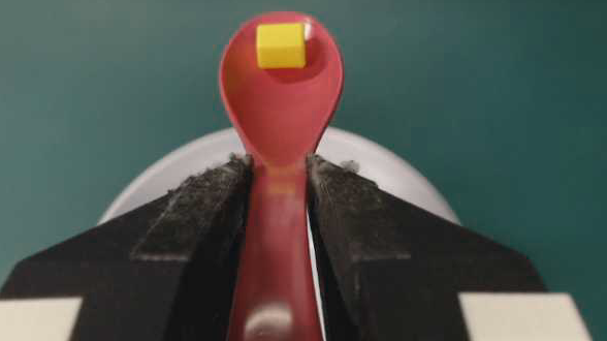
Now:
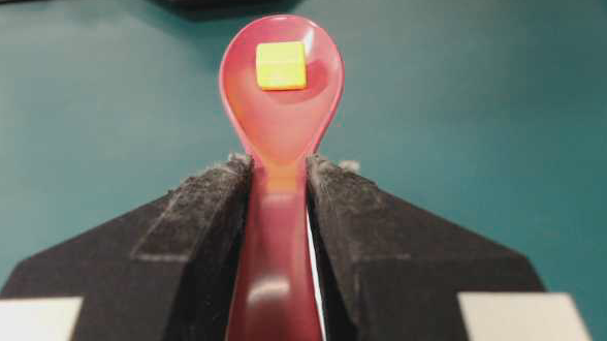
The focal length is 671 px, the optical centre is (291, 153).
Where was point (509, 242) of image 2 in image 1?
[550, 165]
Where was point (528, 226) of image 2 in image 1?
[573, 145]
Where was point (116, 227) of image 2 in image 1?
on the gripper
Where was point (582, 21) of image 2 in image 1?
out of view
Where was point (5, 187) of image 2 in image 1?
out of view
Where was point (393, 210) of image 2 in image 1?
on the gripper
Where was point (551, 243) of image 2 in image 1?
[602, 166]
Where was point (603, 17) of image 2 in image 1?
out of view
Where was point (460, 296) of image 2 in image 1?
on the gripper
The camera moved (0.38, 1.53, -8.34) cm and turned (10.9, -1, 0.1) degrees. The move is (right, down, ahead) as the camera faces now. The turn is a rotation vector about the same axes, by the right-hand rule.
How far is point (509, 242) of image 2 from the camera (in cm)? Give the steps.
In image 1: (550, 165)
Lens distortion: small
With the camera's turn undone = (550, 165) rotated by (-10.9, 1, -0.1) degrees = (570, 295)
Disparity in x = 570 − 509 = 61 px
Pixels from centre = 570 − 291 = 279 px
Depth = (focal length × move right − pixels from centre × move ahead) / disparity = (671 × 0.38 − 279 × (-8.34)) / 61 = (254.98 − (-2326.86)) / 61 = 2581.84 / 61 = 42.3 cm
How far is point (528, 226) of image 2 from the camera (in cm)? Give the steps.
In image 1: (573, 145)
Lens distortion: small
With the camera's turn undone = (573, 145) rotated by (-10.9, 1, -0.1) degrees = (592, 274)
Disparity in x = 592 − 528 = 64 px
Pixels from centre = 592 − 291 = 301 px
Depth = (focal length × move right − pixels from centre × move ahead) / disparity = (671 × 0.38 − 301 × (-8.34)) / 64 = (254.98 − (-2510.34)) / 64 = 2765.32 / 64 = 43.2 cm
